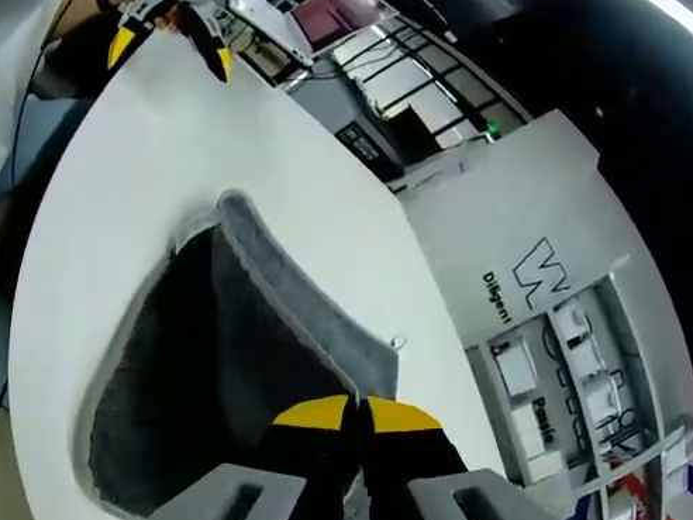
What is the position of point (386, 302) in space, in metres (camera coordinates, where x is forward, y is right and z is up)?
(0.614, 0.084, -0.088)

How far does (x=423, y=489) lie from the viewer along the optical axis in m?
0.053

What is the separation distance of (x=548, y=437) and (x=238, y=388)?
2882 millimetres

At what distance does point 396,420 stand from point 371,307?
1.495 ft

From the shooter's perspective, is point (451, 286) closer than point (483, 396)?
No

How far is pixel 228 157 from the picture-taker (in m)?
0.389

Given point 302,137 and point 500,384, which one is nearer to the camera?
point 302,137

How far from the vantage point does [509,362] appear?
1969 mm

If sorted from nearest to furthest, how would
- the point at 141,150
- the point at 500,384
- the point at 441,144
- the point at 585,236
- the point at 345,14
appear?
1. the point at 141,150
2. the point at 345,14
3. the point at 500,384
4. the point at 585,236
5. the point at 441,144

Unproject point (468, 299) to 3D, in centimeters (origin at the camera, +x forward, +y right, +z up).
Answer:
(262.2, 114.0, -37.0)

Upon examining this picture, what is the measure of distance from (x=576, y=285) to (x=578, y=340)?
0.624 m

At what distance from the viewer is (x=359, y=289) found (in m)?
0.541

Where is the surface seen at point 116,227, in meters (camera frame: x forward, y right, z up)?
(0.197, -0.196, 0.028)

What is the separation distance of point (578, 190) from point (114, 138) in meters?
3.159

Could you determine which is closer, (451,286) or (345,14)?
(345,14)

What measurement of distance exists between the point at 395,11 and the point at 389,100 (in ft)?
14.774

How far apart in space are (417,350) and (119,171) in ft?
2.059

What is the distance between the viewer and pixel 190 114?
1.153 feet

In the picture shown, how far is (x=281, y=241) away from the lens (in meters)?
0.403

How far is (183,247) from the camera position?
0.248 m

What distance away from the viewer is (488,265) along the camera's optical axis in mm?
2578

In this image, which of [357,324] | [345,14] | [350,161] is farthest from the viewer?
[350,161]

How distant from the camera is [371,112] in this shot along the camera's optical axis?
8.795 feet
